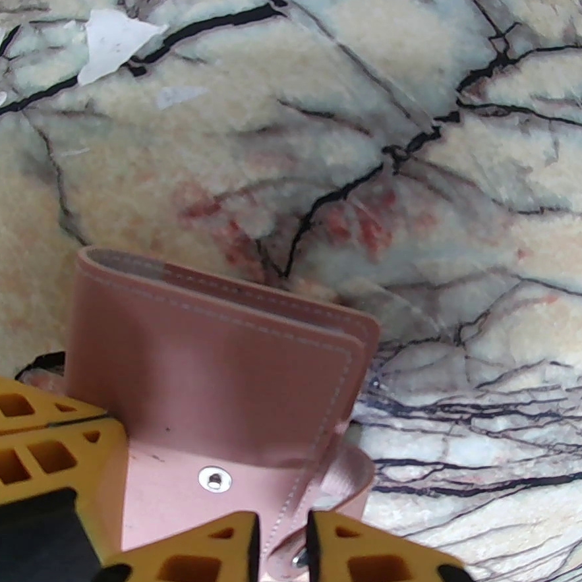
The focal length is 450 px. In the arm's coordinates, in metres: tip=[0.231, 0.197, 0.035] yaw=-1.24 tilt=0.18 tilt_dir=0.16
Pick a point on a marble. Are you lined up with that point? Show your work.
Marble: pixel (505, 161)
Where the gripper would land: (294, 448)
Offset right in the picture ≈ 0.059 m
Offset up in the picture ≈ 0.071 m
Picture right, in the arm's axes = (cos(yaw), sin(yaw)) = (cos(-1.24), sin(-1.24)) = (0.325, -0.946)
Picture up, in the arm's axes = (-sin(yaw), cos(yaw)) = (0.946, 0.325)
Move = offset right × picture right + offset up × picture up = 0.059 × (0.325, -0.946) + 0.071 × (0.946, 0.325) = (0.086, -0.033) m
Target = tip + move = (0.231, 0.197) + (0.086, -0.033) = (0.317, 0.164) m
Length of the move = √(0.086² + (-0.033)²) = 0.092 m
Lined up (within 0.02 m)? 0.092 ≥ 0.02, so no
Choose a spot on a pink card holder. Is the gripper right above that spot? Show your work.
Pink card holder: pixel (231, 383)
Where the gripper would land: (294, 448)
Offset right in the picture ≈ -0.015 m
Offset up in the picture ≈ 0.019 m
Picture right, in the arm's axes = (cos(yaw), sin(yaw)) = (cos(-1.24), sin(-1.24)) = (0.325, -0.946)
Picture up, in the arm's axes = (-sin(yaw), cos(yaw)) = (0.946, 0.325)
Move = offset right × picture right + offset up × picture up = -0.015 × (0.325, -0.946) + 0.019 × (0.946, 0.325) = (0.013, 0.020) m
Target = tip + move = (0.231, 0.197) + (0.013, 0.020) = (0.244, 0.217) m
Length of the move = √(0.013² + 0.020²) = 0.024 m
Lined up (within 0.02 m)? 0.024 ≥ 0.02, so no
